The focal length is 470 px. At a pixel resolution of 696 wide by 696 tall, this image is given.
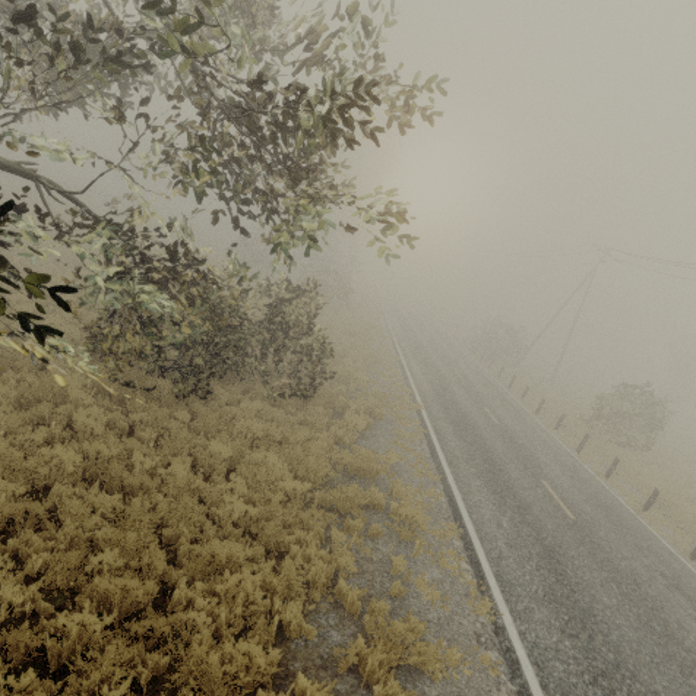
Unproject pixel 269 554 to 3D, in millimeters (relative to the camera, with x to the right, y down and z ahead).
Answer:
(-1342, 3521, 7633)

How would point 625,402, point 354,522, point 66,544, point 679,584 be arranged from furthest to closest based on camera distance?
point 625,402 > point 679,584 > point 354,522 > point 66,544

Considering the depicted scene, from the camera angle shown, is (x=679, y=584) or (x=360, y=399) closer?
(x=679, y=584)

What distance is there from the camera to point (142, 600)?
17.2 ft

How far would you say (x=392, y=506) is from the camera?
10.1 m

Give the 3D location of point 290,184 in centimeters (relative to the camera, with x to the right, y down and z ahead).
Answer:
(-91, -246, 723)

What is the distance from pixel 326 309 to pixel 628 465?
20.2m

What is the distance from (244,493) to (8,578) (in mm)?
3727

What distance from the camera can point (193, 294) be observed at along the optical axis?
34.2 ft

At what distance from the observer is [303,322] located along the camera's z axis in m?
13.7

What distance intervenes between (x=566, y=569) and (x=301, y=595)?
22.8ft

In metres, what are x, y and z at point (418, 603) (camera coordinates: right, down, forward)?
(1.17, 4.35, 7.85)

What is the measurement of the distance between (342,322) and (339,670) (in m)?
25.4

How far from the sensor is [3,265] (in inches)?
127

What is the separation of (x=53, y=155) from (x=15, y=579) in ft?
17.1

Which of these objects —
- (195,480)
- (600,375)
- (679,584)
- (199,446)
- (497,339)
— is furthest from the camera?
(600,375)

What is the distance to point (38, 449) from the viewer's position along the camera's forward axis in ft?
24.1

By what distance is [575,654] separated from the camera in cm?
790

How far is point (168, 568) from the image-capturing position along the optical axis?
623 centimetres

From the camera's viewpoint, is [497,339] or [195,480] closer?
[195,480]

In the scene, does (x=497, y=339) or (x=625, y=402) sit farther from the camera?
(x=497, y=339)
